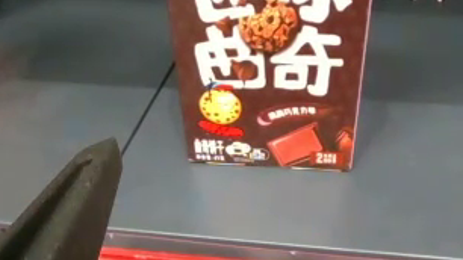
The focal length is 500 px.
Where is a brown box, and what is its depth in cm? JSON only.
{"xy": [268, 37], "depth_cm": 24.0}
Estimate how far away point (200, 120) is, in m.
0.271
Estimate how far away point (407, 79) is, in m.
0.361
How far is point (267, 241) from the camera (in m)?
0.238
